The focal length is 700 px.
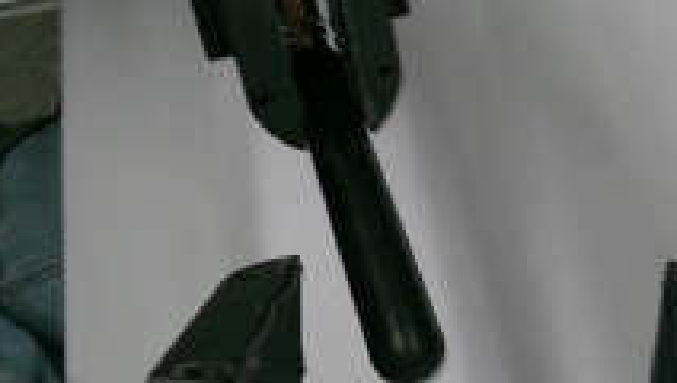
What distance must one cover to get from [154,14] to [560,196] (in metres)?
0.18

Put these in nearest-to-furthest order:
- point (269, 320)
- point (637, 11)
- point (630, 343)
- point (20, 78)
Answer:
point (269, 320)
point (630, 343)
point (637, 11)
point (20, 78)

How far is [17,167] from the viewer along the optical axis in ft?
1.24

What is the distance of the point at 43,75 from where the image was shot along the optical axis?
3.552 ft

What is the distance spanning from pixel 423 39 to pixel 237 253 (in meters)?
0.11

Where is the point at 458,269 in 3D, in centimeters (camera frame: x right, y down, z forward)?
(3.9, 2.6, 22.3)

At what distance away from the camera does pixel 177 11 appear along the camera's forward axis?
0.29m

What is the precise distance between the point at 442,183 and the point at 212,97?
0.309 ft

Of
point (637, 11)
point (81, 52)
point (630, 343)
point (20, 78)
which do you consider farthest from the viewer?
point (20, 78)

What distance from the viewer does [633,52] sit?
0.839 ft

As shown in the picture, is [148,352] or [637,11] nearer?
[148,352]

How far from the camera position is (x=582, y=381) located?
199 mm

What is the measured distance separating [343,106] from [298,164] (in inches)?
4.60

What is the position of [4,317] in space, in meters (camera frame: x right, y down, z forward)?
(-0.156, 0.060, 0.339)

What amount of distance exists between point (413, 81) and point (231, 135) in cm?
7.0

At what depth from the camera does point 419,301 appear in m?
0.11

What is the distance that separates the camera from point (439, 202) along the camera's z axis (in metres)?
0.24

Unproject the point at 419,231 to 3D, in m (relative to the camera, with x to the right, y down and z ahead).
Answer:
(0.028, 0.014, 0.232)

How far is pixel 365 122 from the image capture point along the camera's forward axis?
0.450 ft

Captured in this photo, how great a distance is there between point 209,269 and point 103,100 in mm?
85

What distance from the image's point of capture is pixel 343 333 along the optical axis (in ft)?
0.71

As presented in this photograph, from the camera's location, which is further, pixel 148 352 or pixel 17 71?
pixel 17 71

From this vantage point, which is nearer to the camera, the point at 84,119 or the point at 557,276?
the point at 557,276
